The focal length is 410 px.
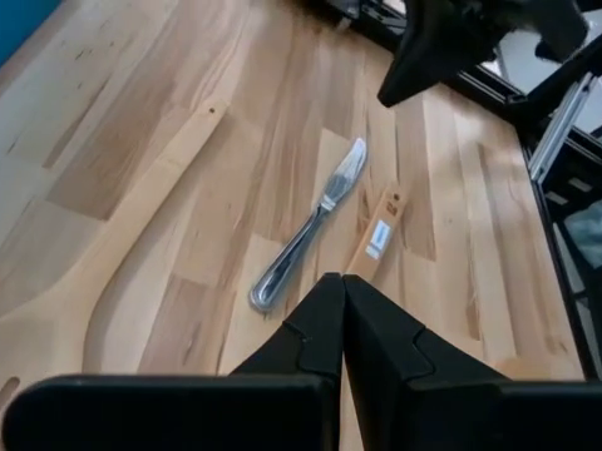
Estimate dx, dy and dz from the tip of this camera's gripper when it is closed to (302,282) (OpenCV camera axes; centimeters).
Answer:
(-1.0, 2.1, 18.5)

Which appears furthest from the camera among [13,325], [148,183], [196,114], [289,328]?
[196,114]

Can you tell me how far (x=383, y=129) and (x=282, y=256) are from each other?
0.711 ft

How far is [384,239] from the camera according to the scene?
1.123ft

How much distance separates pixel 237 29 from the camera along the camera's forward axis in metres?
0.405

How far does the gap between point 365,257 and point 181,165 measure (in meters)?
0.158

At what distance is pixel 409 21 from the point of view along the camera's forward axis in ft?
0.970

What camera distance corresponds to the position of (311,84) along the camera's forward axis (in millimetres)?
419

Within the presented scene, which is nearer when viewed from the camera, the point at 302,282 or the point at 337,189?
the point at 302,282

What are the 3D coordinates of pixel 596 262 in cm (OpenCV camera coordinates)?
(155.2, 19.4, 209.7)

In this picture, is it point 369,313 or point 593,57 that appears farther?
point 593,57

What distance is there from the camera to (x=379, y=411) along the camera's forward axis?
70 millimetres

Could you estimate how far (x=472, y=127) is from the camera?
21.33 inches

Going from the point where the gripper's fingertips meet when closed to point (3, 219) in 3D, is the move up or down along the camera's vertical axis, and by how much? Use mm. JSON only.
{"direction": "up", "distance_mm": 23}

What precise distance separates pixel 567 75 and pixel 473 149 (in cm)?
18.3

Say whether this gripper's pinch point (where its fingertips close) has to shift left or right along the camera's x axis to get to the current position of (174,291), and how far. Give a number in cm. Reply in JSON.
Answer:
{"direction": "left", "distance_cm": 8.8}

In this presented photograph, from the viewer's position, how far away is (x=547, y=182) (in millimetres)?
650

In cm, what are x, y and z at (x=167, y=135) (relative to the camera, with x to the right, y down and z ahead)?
(-9.9, -6.7, 30.3)

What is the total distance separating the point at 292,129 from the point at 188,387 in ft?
1.152

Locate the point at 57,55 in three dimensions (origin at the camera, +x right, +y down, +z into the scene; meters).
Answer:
(-0.175, -0.122, 0.291)

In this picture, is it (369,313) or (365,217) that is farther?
(365,217)

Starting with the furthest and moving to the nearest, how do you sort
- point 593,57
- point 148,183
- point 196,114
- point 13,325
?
point 593,57 → point 196,114 → point 148,183 → point 13,325

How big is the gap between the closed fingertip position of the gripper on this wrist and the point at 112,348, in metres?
0.162

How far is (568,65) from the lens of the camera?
0.543 meters

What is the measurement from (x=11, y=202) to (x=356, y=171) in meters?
0.267

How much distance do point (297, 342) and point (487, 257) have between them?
0.395 meters

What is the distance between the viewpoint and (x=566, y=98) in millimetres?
551
